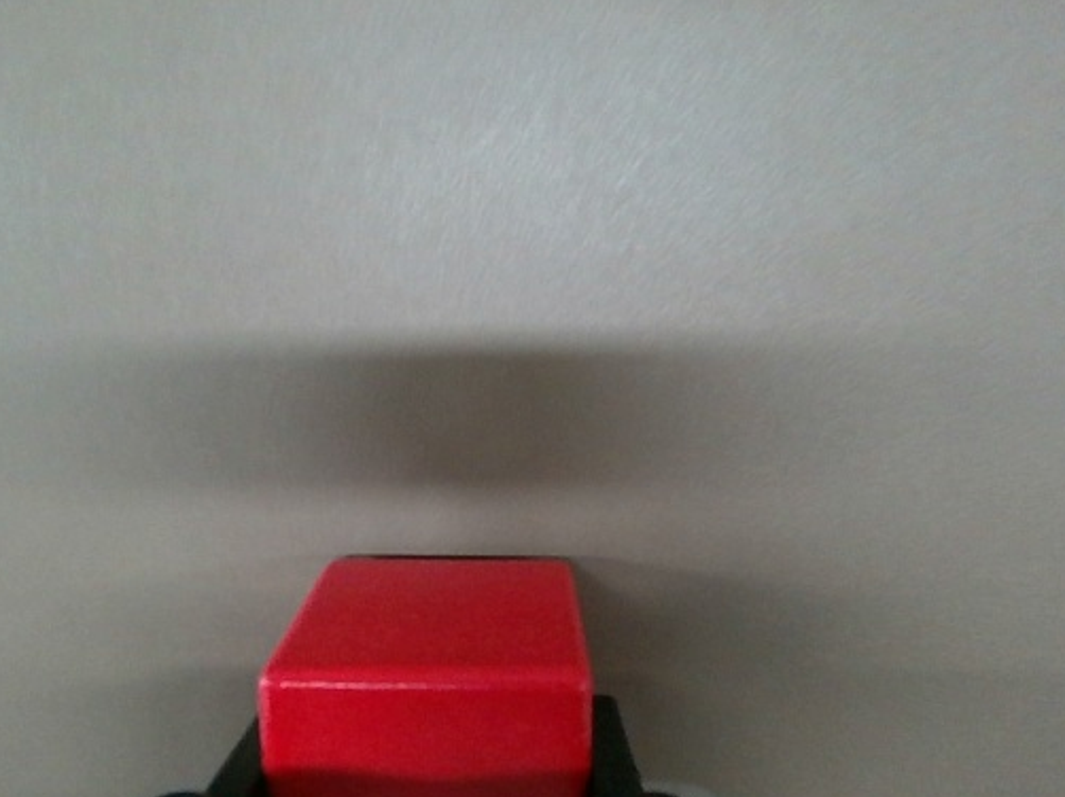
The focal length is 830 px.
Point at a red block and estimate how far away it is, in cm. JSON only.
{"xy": [425, 694], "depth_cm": 12.0}
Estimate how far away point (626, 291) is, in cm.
16.0
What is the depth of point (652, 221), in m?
0.157
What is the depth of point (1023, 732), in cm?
17.4
